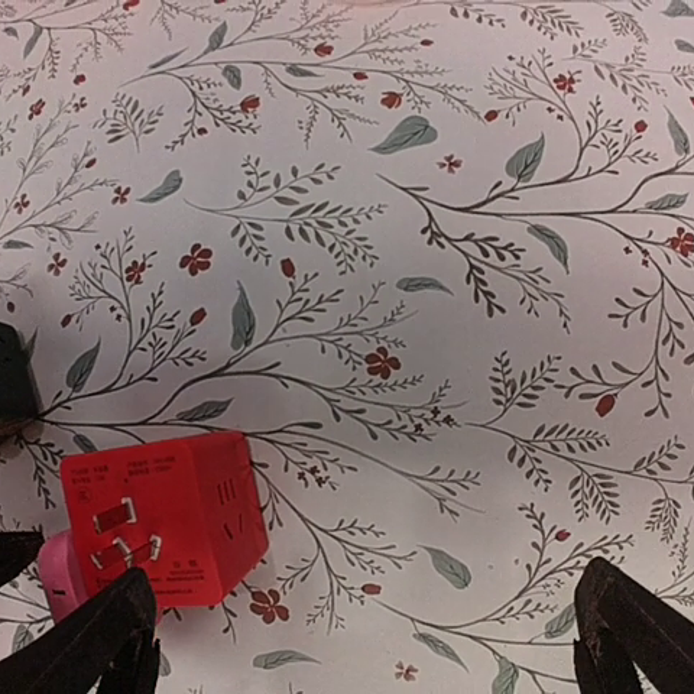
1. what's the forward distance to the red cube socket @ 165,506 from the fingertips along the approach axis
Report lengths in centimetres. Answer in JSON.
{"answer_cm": 5.4}
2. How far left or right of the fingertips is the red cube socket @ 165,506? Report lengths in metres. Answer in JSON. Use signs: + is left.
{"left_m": 0.067}
